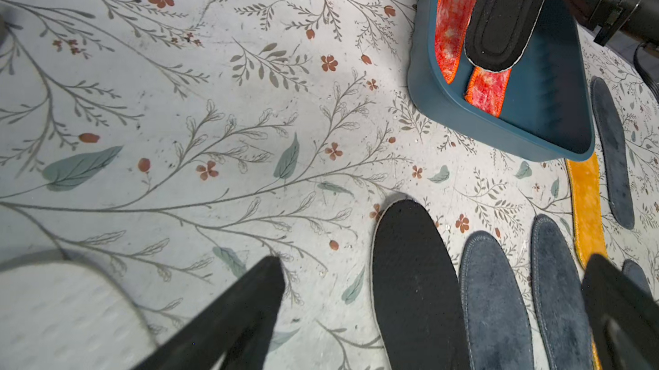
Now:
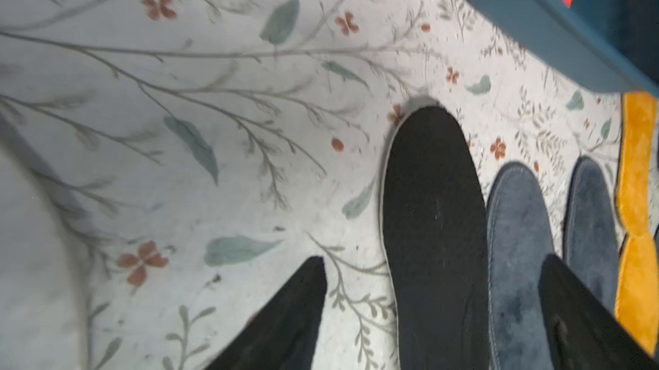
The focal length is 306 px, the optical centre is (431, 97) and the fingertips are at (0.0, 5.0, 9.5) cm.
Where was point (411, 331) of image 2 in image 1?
out of view
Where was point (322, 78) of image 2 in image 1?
[319, 195]
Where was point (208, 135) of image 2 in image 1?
[242, 255]
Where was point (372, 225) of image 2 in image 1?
[366, 306]
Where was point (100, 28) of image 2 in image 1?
[172, 193]
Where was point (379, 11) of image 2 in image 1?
[356, 136]
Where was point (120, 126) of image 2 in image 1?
[184, 260]
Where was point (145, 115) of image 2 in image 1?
[200, 249]
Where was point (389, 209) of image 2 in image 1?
[378, 290]
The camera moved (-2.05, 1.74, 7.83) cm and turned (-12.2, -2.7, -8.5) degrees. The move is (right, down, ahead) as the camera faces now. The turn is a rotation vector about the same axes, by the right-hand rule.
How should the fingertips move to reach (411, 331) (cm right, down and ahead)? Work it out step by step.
In image 1: out of view, so can't triangulate
Depth ≈ 18.0 cm
Right of the camera ≈ -1.2 cm
Down from the camera ≈ 12.9 cm
Offset = (right, down, depth) − fingertips = (-1.2, 12.9, 18.0) − (0.0, 5.0, 9.5) = (-1.2, 7.9, 8.5) cm
Between the fingers? no
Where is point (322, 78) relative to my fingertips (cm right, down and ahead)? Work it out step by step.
In image 1: (319, 195)
Lens distortion: small, but non-square pixels can throw off triangulation
Depth ≈ 17.4 cm
Right of the camera = (x − centre x) × depth / focal length = (322 − 431) × 17.4 / 306 = -6.2 cm
Down from the camera = (y − centre y) × depth / focal length = (78 − 97) × 17.4 / 306 = -1.1 cm
Offset = (right, down, depth) − fingertips = (-6.2, -1.1, 17.4) − (0.0, 5.0, 9.5) = (-6.2, -6.1, 7.9) cm
Between the fingers? no
